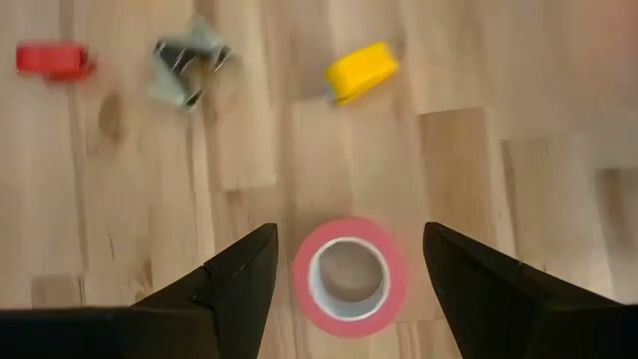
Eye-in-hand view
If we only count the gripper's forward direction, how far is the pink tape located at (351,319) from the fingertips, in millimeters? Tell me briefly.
35 millimeters.
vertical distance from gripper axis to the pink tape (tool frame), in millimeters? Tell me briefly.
About 71 millimeters down.
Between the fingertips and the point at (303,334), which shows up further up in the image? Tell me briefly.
In the image, the fingertips appear further up.
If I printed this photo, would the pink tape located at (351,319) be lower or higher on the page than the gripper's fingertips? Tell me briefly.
In the photo, the pink tape located at (351,319) appears lower than the gripper's fingertips.
